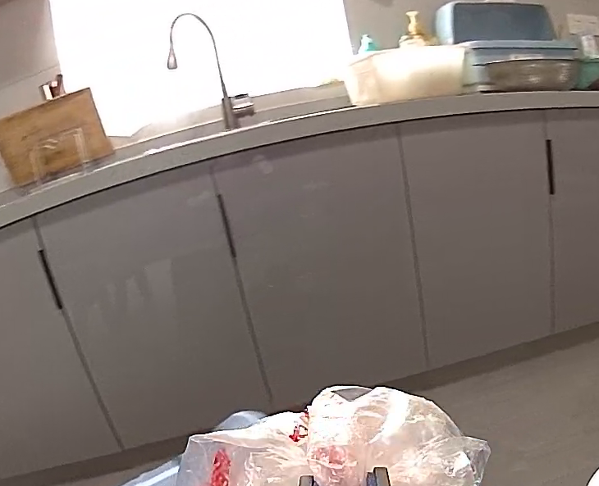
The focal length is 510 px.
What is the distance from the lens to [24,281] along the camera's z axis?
1.08m

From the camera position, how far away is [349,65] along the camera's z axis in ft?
4.23

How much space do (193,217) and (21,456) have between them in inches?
32.49

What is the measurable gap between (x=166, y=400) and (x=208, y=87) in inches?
37.31

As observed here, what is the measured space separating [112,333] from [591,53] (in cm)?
158.4

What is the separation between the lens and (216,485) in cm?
12.7

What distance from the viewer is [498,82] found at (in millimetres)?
1255

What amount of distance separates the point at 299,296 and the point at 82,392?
59.8 cm

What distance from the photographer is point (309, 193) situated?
44.90 inches

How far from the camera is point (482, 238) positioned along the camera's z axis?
1228 mm

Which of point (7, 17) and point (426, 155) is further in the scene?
point (7, 17)

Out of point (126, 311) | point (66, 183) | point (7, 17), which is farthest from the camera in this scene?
point (7, 17)

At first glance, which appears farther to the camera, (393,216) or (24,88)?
(24,88)

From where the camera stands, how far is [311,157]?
3.682 feet

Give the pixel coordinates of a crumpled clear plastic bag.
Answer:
[408, 454]

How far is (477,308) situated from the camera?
4.186 ft

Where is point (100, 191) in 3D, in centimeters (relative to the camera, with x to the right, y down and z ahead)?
(-43.8, -13.1, 106.7)

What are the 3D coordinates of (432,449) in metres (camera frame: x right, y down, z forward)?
(0.035, 0.053, 0.121)
